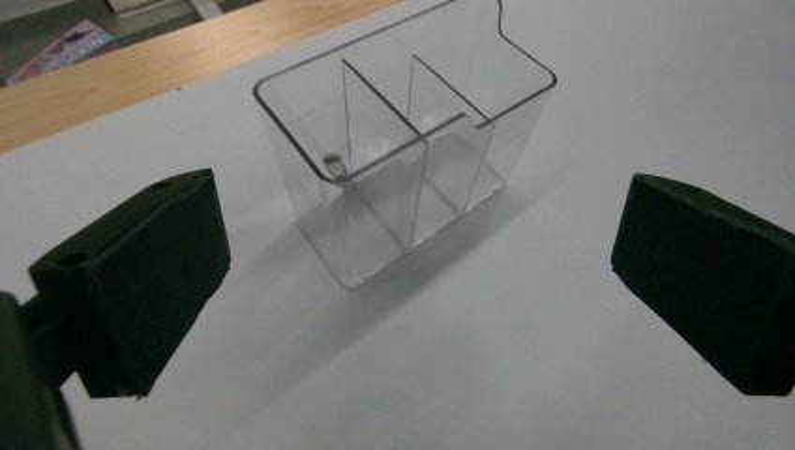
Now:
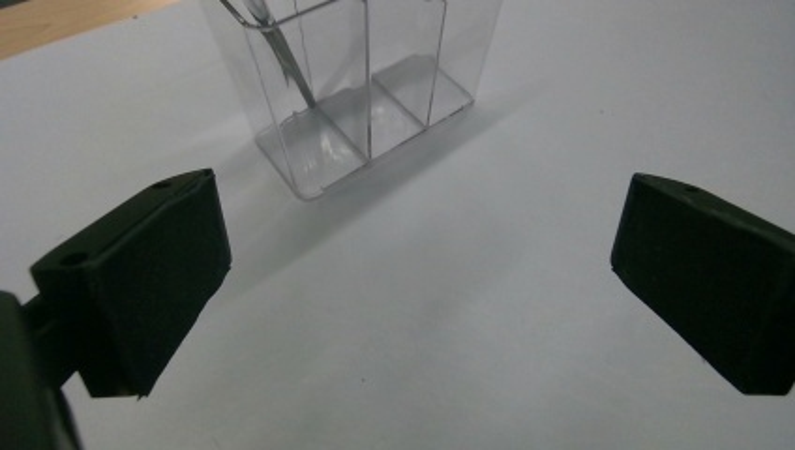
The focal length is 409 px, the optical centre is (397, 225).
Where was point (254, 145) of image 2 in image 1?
[296, 229]
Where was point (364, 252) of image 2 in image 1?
[405, 345]
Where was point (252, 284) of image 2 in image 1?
[298, 377]
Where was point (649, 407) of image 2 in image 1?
out of view
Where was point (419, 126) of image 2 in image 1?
[455, 213]
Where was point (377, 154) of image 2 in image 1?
[416, 243]
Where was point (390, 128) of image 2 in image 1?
[429, 216]
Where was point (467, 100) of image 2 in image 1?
[500, 185]
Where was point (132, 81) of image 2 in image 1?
[177, 157]
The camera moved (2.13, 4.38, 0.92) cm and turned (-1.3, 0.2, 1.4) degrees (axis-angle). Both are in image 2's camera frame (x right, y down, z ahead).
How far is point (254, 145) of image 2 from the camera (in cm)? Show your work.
In image 1: (296, 229)
Lens distortion: small
Corrected for the turn = (296, 229) rotated by (1.3, -0.2, -1.4) degrees = (295, 222)
Parallax in y = 222 - 145 = 77 px
Pixels from centre = 222 - 225 = -3 px
Depth = (focal length * move down - pixels from centre * move ahead) / parallax = (409 * 4.38 - (-3) * 0.92) / 77 = (1791.42 - (-2.76)) / 77 = 1794.18 / 77 = 23.3 cm
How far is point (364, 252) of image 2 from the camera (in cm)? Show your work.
In image 1: (405, 345)
Lens distortion: small
Corrected for the turn = (405, 345) rotated by (1.3, -0.2, -1.4) degrees = (406, 335)
Parallax in y = 335 - 252 = 83 px
Pixels from centre = 335 - 225 = 110 px
Depth = (focal length * move down - pixels from centre * move ahead) / parallax = (409 * 4.38 - 110 * 0.92) / 83 = (1791.42 - 101.2) / 83 = 1690.22 / 83 = 20.4 cm
